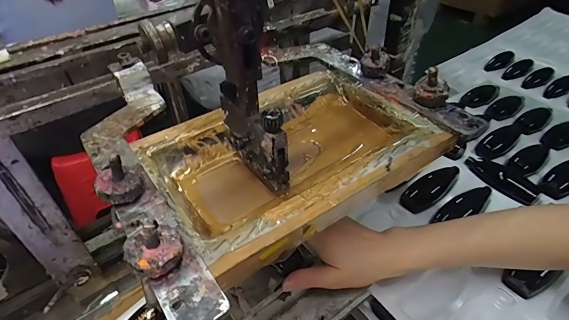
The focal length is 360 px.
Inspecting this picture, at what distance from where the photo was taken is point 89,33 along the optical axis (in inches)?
15.66

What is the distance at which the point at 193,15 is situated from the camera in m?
0.228

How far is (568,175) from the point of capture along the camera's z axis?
1.741 ft

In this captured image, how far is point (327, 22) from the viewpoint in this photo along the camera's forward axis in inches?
19.06

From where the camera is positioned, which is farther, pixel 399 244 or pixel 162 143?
pixel 399 244

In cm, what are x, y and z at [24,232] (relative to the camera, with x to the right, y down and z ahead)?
(-30.4, 8.5, 41.9)

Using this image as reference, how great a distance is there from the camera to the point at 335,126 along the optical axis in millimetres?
367

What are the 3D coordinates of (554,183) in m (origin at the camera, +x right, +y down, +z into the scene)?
(0.388, 0.033, 0.513)

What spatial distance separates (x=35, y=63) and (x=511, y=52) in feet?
3.542

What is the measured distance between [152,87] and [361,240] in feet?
0.867

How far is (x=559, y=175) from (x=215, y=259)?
545 mm

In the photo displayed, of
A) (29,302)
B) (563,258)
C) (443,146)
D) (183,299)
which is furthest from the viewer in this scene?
(29,302)

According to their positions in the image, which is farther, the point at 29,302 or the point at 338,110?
the point at 29,302

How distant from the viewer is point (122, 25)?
0.406 meters

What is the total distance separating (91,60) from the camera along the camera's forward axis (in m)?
0.369

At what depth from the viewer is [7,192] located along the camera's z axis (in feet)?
1.262

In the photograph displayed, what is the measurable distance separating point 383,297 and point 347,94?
223 millimetres

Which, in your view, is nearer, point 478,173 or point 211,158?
point 211,158

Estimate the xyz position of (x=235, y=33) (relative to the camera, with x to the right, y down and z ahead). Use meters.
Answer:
(-0.031, -0.080, 0.227)

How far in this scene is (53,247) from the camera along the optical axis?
454 millimetres

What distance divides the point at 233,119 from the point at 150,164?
0.078 meters

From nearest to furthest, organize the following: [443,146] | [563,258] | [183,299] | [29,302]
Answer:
[183,299] < [443,146] < [563,258] < [29,302]

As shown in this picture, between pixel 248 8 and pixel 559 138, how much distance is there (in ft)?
2.014
